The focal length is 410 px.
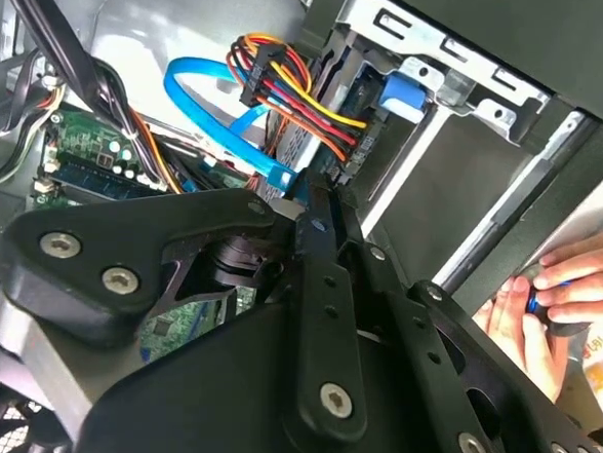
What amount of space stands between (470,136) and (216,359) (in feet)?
0.677

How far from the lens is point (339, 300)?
0.281 feet

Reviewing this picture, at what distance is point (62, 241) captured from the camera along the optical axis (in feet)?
0.227

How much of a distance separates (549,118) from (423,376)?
119mm

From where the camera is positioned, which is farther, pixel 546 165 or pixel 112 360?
pixel 546 165

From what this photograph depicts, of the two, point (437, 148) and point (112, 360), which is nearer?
point (112, 360)

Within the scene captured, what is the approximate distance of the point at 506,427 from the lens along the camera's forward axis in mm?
89

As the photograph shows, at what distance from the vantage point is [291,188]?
15.3 centimetres

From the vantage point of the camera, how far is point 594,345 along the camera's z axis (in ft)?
1.933

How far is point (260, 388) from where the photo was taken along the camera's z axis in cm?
6.7

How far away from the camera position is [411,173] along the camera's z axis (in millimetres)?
287

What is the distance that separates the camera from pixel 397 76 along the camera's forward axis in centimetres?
15.0

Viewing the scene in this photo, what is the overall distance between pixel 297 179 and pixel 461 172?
0.373ft

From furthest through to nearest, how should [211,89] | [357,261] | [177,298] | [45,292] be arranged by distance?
[211,89] → [357,261] → [177,298] → [45,292]

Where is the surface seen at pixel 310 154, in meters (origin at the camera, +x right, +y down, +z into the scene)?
(0.004, -0.030, 0.172)

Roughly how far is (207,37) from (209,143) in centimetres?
8.1

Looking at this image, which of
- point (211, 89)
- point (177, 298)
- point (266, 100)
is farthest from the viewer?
point (211, 89)

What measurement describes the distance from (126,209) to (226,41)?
23.2 cm

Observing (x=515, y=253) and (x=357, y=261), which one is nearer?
(x=357, y=261)

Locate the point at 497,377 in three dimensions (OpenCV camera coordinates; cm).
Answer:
(4.6, 3.5, 9.6)

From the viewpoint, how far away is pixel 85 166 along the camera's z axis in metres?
0.299

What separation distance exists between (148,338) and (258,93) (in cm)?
33.1

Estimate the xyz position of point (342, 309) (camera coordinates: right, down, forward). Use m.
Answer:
(0.008, 0.017, 0.083)
